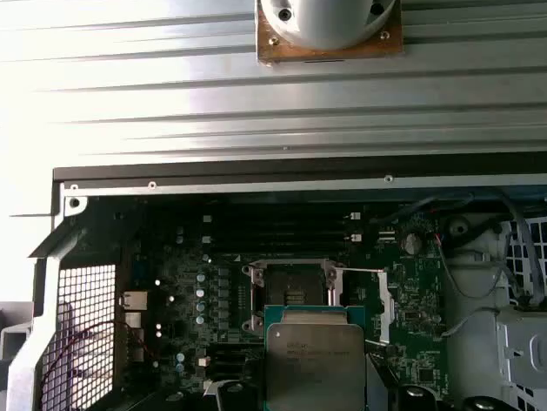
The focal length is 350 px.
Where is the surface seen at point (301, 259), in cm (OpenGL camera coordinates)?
(2.7, -5.2, -33.9)

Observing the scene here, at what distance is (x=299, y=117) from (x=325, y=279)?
0.568 feet

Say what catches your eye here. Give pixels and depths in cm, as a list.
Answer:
- cpu (313,353): 15.7 cm

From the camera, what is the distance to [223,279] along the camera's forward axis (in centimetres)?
34.1

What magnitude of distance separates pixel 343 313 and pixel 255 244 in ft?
0.595

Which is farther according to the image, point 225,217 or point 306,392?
point 225,217

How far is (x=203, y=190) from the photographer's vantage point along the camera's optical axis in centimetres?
20.2

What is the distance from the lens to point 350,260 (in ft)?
1.104

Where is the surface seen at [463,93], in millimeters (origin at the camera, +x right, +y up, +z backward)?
(202, 118, -365)

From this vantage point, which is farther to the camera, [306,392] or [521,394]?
[521,394]

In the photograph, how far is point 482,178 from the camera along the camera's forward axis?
188 millimetres

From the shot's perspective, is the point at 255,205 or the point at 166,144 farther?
the point at 166,144

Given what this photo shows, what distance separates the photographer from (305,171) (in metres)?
0.199

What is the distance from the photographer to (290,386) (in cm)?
15.5

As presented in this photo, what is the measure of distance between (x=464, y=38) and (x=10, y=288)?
0.554 meters

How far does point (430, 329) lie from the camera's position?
0.322 m

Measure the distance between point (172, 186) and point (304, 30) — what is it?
0.243 m

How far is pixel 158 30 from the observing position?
0.399 m
